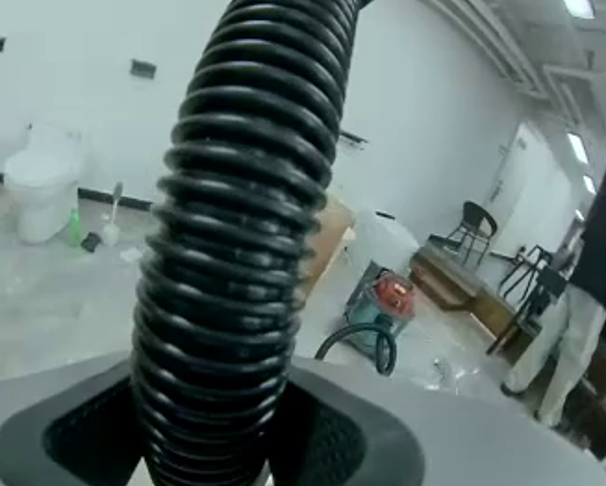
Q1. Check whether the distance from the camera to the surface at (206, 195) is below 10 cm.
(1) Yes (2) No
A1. 1

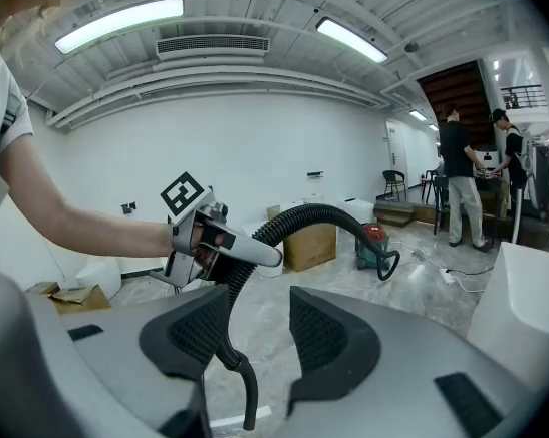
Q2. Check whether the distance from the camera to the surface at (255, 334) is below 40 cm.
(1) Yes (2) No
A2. 2

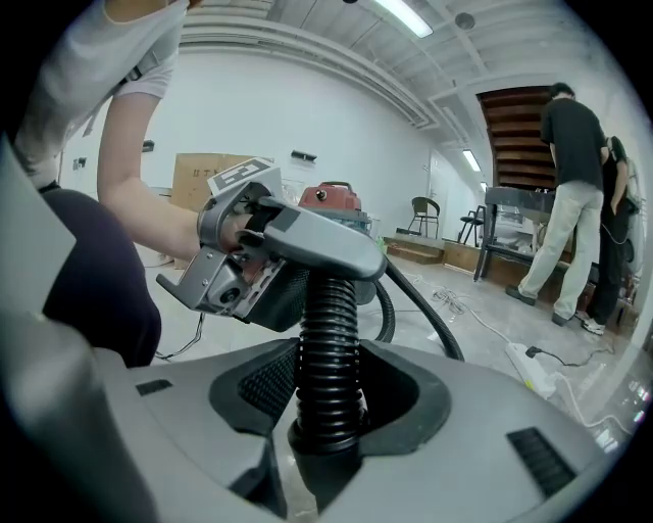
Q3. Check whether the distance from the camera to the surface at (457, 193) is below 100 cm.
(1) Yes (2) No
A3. 2

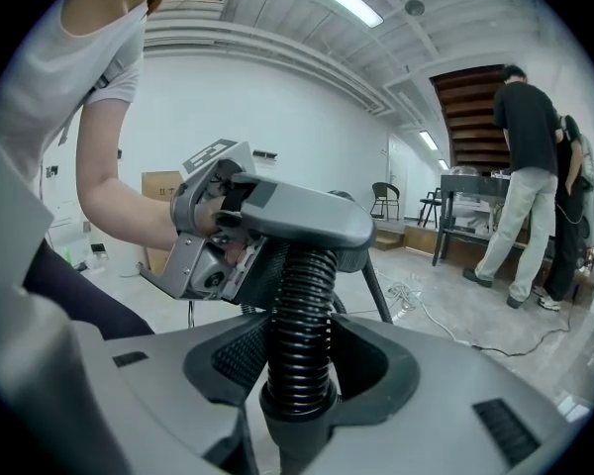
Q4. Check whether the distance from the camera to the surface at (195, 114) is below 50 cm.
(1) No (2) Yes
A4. 1

